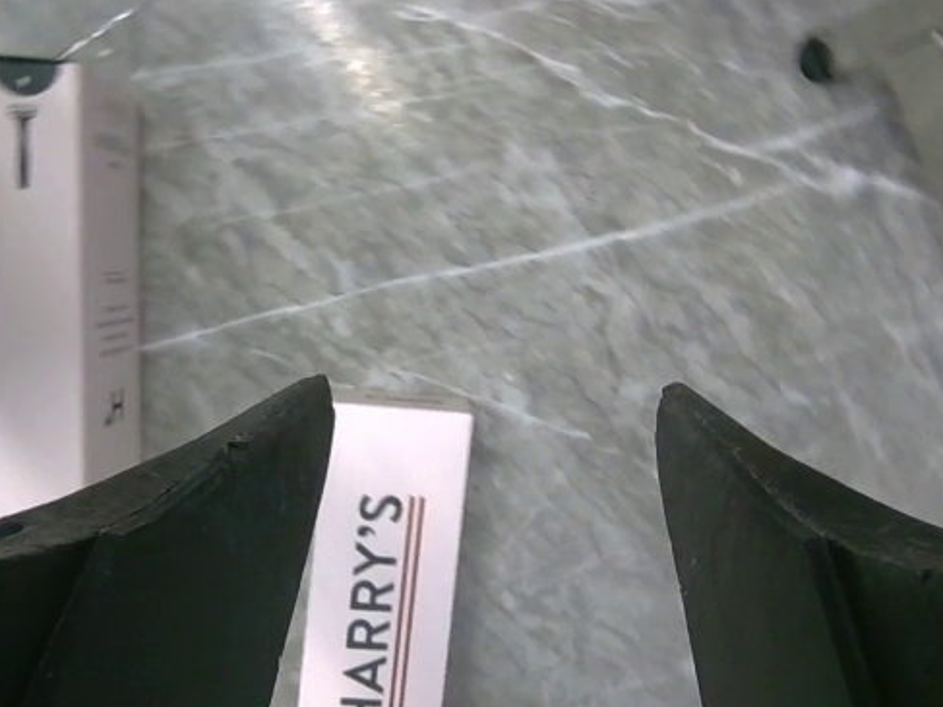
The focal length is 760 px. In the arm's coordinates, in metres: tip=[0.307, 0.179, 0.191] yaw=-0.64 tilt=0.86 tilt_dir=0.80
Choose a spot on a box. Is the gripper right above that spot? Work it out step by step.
Box: pixel (57, 124)
Where the gripper would land: (448, 335)
Gap right in the image ≈ -0.133 m
Gap up in the image ≈ 0.076 m
Image right, in the arm's axes = (cos(yaw), sin(yaw)) = (cos(-0.64), sin(-0.64)) = (0.802, -0.597)
Image up, in the arm's axes = (-sin(yaw), cos(yaw)) = (0.597, 0.802)
Move = gap right · image right + gap up · image up = -0.133 · (0.802, -0.597) + 0.076 · (0.597, 0.802) = (-0.061, 0.140) m
Target = tip + move = (0.307, 0.179) + (-0.061, 0.140) = (0.246, 0.319) m
Distance to move = √((-0.061)² + 0.140²) = 0.153 m
Lined up (within 0.02 m)? 0.153 ≥ 0.02, so no
